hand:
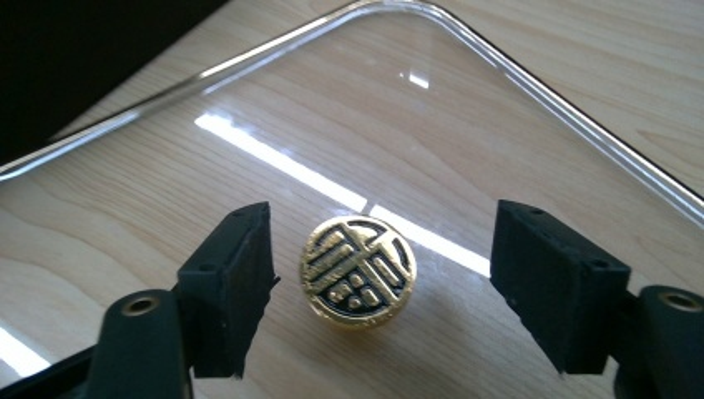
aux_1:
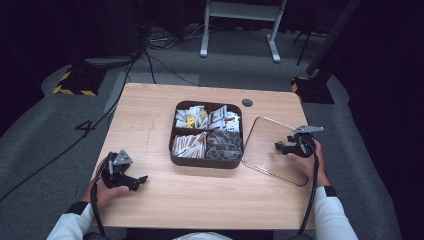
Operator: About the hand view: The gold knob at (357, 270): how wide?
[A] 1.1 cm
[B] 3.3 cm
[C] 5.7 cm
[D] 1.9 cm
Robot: B
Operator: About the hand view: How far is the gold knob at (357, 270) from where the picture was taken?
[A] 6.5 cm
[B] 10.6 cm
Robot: B
